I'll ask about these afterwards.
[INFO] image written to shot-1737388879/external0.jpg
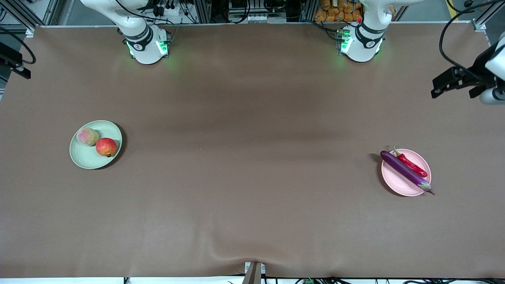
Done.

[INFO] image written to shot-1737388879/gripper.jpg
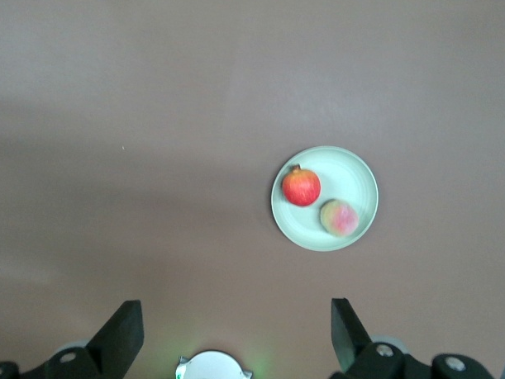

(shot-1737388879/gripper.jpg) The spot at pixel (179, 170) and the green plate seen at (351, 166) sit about 37.1 cm from each other.
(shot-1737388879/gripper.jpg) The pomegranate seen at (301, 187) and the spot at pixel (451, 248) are 37.8 cm apart.
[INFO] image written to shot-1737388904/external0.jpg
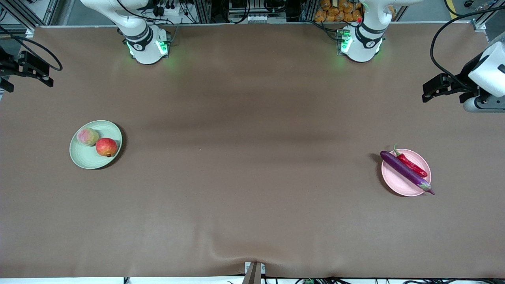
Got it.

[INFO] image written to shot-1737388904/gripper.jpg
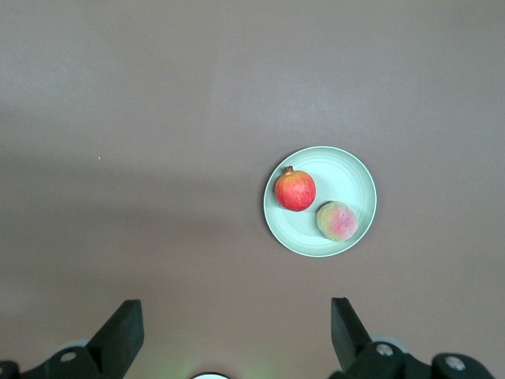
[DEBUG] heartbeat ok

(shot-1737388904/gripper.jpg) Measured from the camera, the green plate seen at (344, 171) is 63.9 cm away.
